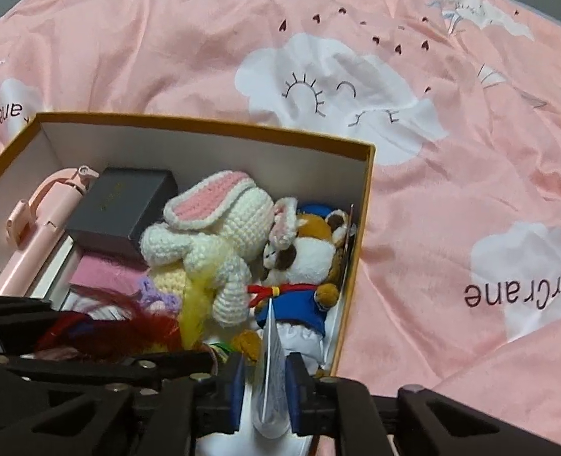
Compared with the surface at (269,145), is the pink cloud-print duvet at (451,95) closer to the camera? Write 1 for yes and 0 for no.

0

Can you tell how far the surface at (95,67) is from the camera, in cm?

38.1 cm.

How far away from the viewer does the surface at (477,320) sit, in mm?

231 mm.

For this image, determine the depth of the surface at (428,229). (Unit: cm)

29.4 cm.

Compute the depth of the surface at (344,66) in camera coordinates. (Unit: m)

0.386 m.

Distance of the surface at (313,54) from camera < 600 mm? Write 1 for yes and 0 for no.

1

